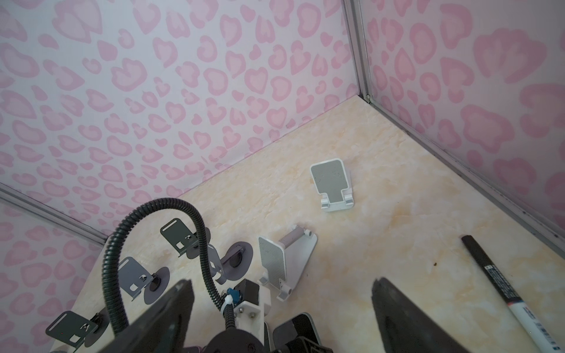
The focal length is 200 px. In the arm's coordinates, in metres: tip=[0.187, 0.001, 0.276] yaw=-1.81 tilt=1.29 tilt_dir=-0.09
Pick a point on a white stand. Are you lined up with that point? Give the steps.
White stand: pixel (281, 256)
Spot straight below the gripper: below the picture
Offset right in the picture ≈ -0.094 m
Offset up in the picture ≈ 0.114 m
Picture right, in the arm's axes = (cos(yaw), sin(yaw)) = (cos(-1.81), sin(-1.81)) = (-0.237, -0.972)
Picture up, in the arm's axes = (-sin(yaw), cos(yaw)) = (0.972, -0.237)
Move = offset right · picture right + offset up · picture up = -0.094 · (-0.237, -0.972) + 0.114 · (0.972, -0.237) = (0.133, 0.064) m
Goal = tip + move = (0.187, 0.001) + (0.133, 0.064) = (0.320, 0.065) m
Distance to move = √(0.133² + 0.064²) = 0.148 m
Lined up (within 0.02 m)? 0.148 ≥ 0.02, so no
